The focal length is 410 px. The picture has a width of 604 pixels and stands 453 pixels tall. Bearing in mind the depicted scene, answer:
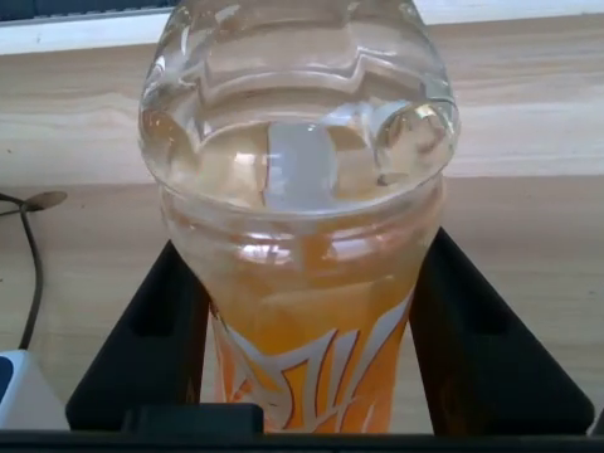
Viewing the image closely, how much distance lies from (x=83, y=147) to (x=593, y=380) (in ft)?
1.462

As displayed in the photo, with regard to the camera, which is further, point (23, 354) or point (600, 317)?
point (600, 317)

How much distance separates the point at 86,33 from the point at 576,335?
1.157 ft

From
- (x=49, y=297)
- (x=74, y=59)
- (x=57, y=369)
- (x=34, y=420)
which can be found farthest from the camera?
(x=74, y=59)

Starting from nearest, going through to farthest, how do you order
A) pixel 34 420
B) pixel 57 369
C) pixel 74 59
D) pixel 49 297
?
1. pixel 34 420
2. pixel 57 369
3. pixel 49 297
4. pixel 74 59

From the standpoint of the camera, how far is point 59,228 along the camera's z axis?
38.8 cm

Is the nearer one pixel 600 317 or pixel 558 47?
pixel 600 317

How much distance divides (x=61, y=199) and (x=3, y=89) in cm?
11.8

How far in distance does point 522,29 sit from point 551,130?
0.317ft

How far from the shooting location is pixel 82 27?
0.250 metres

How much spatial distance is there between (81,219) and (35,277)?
8.9 cm

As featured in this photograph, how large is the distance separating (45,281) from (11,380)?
0.649 feet

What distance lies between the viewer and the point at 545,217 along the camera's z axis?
36.8cm

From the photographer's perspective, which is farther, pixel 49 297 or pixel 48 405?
pixel 49 297

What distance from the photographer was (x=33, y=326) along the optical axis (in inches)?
10.61

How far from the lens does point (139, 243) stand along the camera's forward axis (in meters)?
0.359

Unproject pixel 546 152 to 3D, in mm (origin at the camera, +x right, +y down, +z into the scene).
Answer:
(232, -70, 408)

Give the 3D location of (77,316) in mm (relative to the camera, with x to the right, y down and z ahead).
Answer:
(-159, 64, 285)

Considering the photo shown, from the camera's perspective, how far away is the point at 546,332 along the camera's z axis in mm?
259

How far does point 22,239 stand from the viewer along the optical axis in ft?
1.227

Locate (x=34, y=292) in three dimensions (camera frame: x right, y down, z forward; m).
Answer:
(-0.201, 0.050, 0.299)

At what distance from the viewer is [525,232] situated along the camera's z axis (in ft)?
1.148

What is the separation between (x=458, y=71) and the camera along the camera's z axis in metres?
0.385
